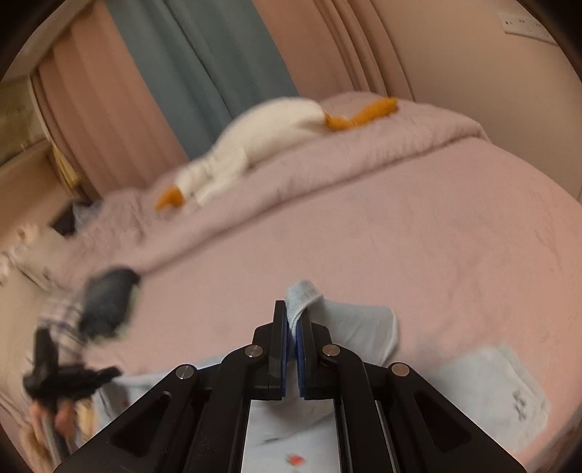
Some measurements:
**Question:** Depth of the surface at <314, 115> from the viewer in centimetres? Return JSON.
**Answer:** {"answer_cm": 60.7}

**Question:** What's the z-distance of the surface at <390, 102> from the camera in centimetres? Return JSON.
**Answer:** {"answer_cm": 57.8}

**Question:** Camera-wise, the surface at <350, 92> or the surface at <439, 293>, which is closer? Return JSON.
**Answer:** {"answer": "surface at <439, 293>"}

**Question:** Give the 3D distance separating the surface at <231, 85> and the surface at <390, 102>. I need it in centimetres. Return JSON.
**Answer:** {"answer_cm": 86.1}

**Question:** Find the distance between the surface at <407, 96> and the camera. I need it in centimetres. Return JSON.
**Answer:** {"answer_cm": 106.0}

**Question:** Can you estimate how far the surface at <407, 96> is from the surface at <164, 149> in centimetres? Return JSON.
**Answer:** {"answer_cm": 160.2}

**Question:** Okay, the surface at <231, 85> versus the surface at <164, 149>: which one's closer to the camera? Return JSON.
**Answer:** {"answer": "surface at <231, 85>"}

